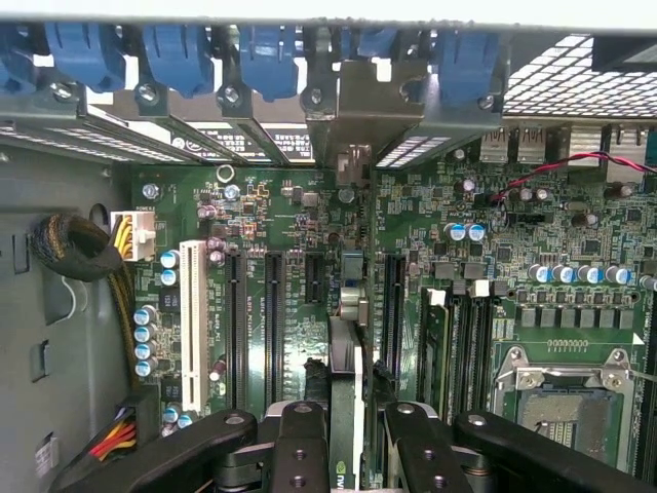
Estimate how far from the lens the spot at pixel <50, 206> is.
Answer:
Looks like 15.7 centimeters.
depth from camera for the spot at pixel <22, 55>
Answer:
About 8.9 centimeters from the camera.
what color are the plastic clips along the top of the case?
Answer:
They're blue.
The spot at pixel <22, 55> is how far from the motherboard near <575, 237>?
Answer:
approx 23.3 centimeters
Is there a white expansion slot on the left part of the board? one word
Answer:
Yes
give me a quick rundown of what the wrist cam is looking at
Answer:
The camera is looking into an open computer case with a circuit board full of slots, capacitors and connectors. Black gripper fingers come in from the bottom and are around an upright card near the middle. A CPU socket with a metal frame is at the lower right, and bundled cables run down the left side.
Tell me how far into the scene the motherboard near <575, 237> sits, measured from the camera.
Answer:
About 20.9 centimeters.
